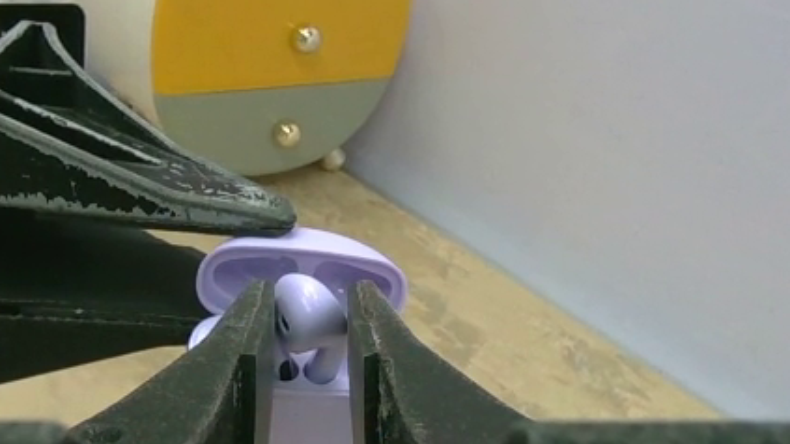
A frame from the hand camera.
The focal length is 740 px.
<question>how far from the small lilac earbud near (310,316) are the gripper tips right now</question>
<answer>about 0.4 cm</answer>
